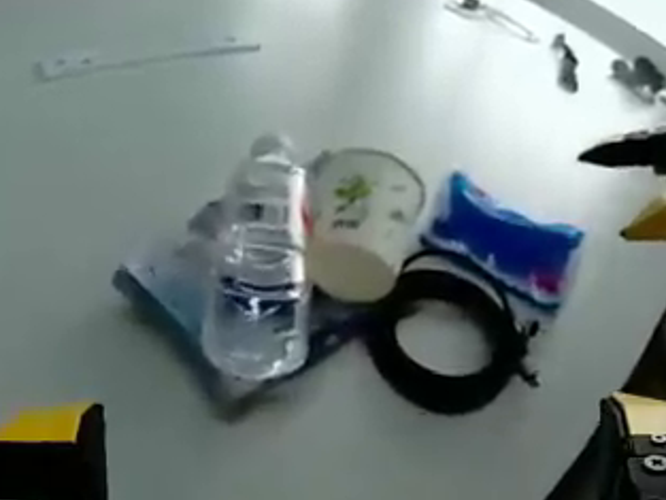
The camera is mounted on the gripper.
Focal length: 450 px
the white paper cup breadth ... 2.5 inches
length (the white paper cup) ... 3.8 inches
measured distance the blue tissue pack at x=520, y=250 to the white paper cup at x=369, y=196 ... 6.2 inches
